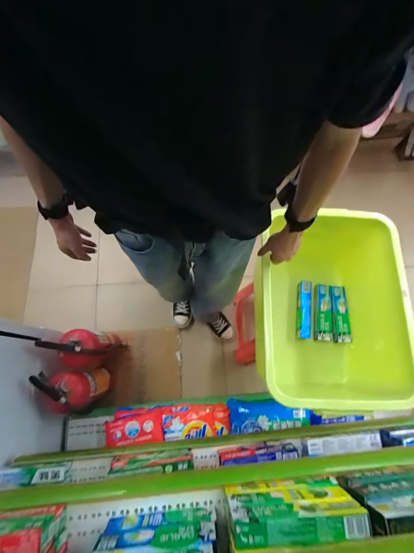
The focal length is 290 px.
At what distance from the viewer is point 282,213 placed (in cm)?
63.4

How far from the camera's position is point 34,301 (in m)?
1.404

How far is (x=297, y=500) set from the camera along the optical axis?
449 millimetres

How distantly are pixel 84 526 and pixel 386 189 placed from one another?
83.00 inches

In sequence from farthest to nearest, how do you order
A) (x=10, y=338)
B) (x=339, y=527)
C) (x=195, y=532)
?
(x=10, y=338) → (x=195, y=532) → (x=339, y=527)

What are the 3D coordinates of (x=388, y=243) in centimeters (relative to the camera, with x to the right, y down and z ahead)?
(48.0, -8.7, 76.1)

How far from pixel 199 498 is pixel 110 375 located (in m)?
0.811

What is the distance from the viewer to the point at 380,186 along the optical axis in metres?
1.822

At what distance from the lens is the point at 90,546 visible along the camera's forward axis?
498 mm

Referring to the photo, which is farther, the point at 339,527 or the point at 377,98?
the point at 339,527

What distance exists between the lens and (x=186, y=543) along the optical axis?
435 millimetres

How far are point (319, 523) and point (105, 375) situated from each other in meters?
0.975

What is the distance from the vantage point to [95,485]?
63.4 centimetres

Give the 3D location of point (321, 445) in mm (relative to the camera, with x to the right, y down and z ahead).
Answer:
(303, 446, 761)

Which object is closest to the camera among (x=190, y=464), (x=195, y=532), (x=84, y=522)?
(x=195, y=532)

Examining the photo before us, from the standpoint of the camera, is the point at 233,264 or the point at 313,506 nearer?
the point at 313,506

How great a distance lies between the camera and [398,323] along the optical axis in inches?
29.25

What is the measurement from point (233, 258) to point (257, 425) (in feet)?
2.195

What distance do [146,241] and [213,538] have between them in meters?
0.490

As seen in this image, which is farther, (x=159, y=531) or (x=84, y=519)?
(x=84, y=519)

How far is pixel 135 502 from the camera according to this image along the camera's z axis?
0.536 meters

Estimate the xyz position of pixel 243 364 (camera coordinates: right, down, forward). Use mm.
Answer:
(170, 412, 1351)

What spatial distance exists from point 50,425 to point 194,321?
2.246ft
